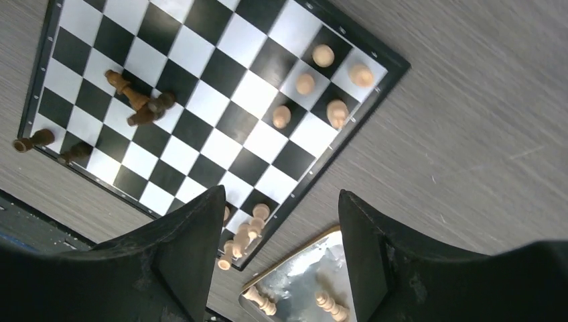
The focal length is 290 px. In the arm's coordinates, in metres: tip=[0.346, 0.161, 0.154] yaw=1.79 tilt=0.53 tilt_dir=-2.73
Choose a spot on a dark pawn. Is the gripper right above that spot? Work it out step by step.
Dark pawn: pixel (42, 137)
Going straight down, the gripper lands at: (297, 132)
Offset right in the image ≈ -0.259 m
Offset up in the image ≈ -0.012 m
Image right, in the arm's axes = (cos(yaw), sin(yaw)) = (cos(1.79), sin(1.79)) = (-0.217, 0.976)
Image up, in the arm's axes = (-sin(yaw), cos(yaw)) = (-0.976, -0.217)
Move = offset right × image right + offset up × image up = -0.259 × (-0.217, 0.976) + (-0.012) × (-0.976, -0.217) = (0.068, -0.250) m
Goal = tip + move = (0.346, 0.161) + (0.068, -0.250) = (0.414, -0.089) m
Distance to move = √(0.068² + (-0.250)²) = 0.259 m
Lined up (within 0.02 m)? 0.259 ≥ 0.02, so no
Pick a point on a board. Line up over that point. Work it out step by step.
Board: pixel (220, 51)
Going straight down, the gripper lands at: (297, 132)
Offset right in the image ≈ -0.068 m
Offset up in the image ≈ 0.068 m
Image right, in the arm's axes = (cos(yaw), sin(yaw)) = (cos(1.79), sin(1.79)) = (-0.217, 0.976)
Image up, in the arm's axes = (-sin(yaw), cos(yaw)) = (-0.976, -0.217)
Move = offset right × image right + offset up × image up = -0.068 × (-0.217, 0.976) + 0.068 × (-0.976, -0.217) = (-0.052, -0.081) m
Goal = tip + move = (0.346, 0.161) + (-0.052, -0.081) = (0.294, 0.080) m
Distance to move = √((-0.052)² + (-0.081)²) = 0.096 m
Lined up already (within 0.02 m)? 0.096 ≥ 0.02, so no
